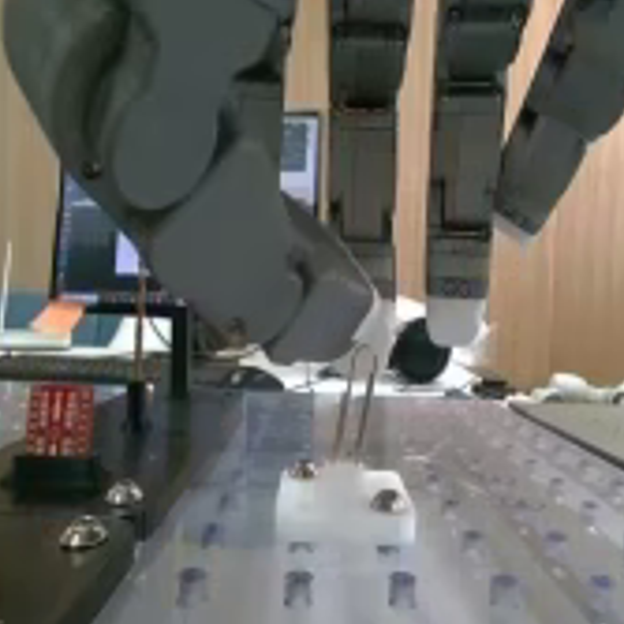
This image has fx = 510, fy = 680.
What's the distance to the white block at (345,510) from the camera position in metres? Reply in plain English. The white block at (345,510) is at a depth of 0.14 m.
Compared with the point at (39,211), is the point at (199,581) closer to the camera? Yes
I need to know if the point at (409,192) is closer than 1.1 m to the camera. No
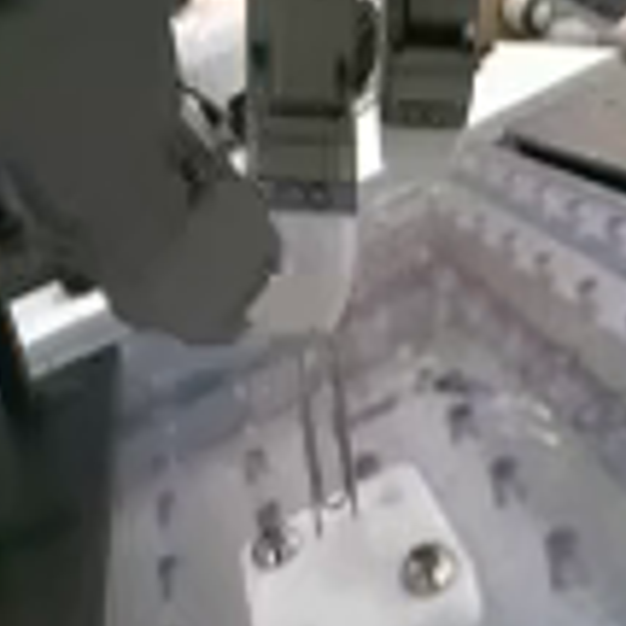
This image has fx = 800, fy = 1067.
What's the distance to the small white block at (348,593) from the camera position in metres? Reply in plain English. The small white block at (348,593) is at a depth of 0.15 m.
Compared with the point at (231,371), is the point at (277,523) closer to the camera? Yes
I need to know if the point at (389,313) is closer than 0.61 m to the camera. Yes
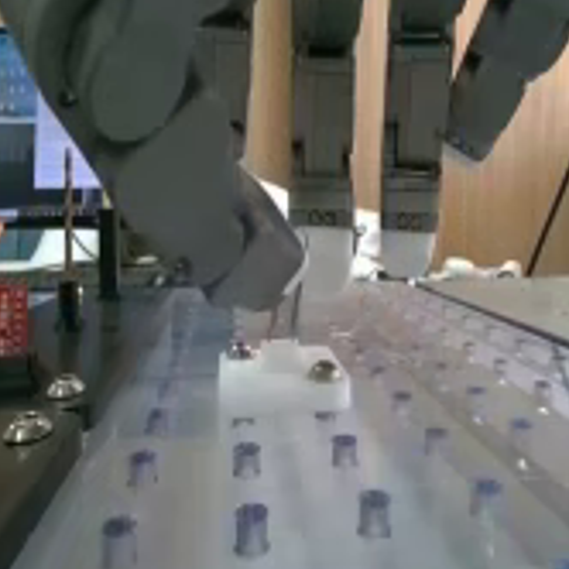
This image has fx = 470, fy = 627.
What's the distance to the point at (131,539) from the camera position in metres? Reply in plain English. The point at (131,539) is at a depth of 0.09 m.
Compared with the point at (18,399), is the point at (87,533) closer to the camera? Yes
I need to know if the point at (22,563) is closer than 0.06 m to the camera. No
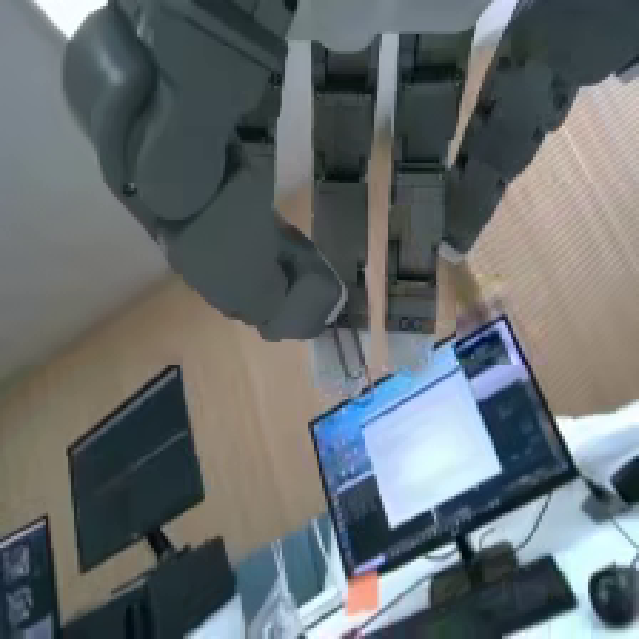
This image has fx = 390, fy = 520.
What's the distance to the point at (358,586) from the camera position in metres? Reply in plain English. The point at (358,586) is at a depth of 0.91 m.
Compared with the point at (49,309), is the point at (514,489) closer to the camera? Yes
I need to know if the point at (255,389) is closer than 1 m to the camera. No
